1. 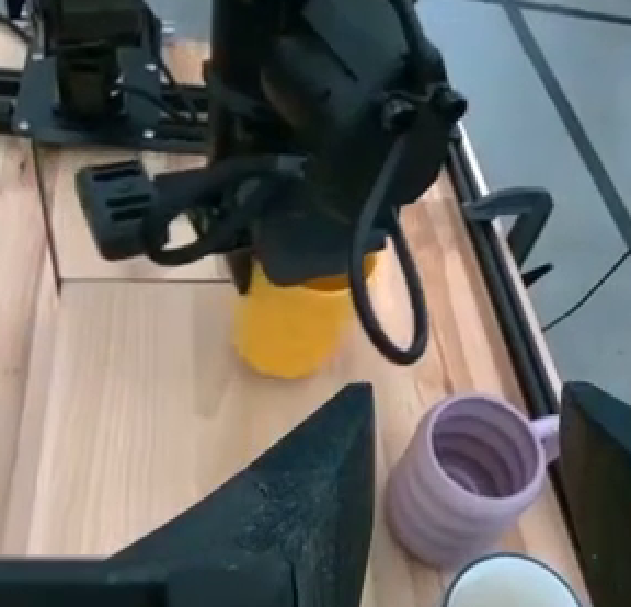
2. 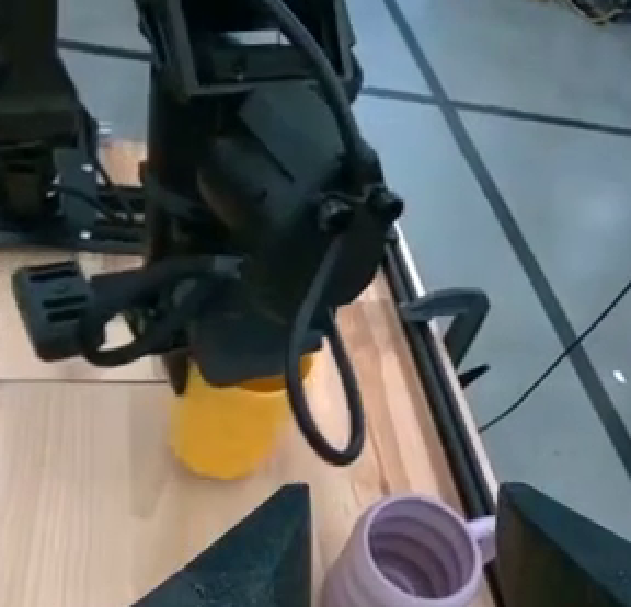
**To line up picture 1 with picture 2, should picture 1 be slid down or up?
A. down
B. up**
A.

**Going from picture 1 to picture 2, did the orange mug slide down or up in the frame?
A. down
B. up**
A.

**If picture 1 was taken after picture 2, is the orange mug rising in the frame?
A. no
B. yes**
B.

